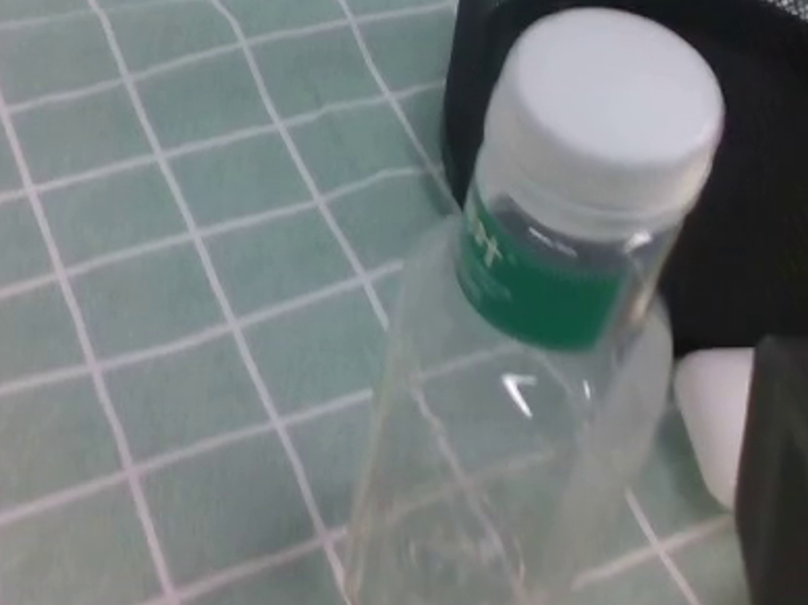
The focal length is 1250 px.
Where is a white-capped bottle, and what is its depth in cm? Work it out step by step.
Pixel: (520, 398)
Opposite edges: (399, 307), (669, 365)
Size in the image = √((669 − 399)² + (365 − 307)²) = 276 px
Real size ≈ 6.2 cm
Distance = focal length × real size / size in the image = 1250 × 6.2 / 276 = 28.1 cm
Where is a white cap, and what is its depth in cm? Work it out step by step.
Pixel: (603, 117)
Opposite edges: (500, 78), (713, 149)
Size in the image = √((713 − 500)² + (149 − 78)²) = 225 px
Real size ≈ 4.0 cm
Distance = focal length × real size / size in the image = 1250 × 4.0 / 225 = 22.2 cm
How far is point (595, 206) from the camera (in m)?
0.224
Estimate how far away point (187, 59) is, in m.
0.496
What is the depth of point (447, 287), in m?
0.266
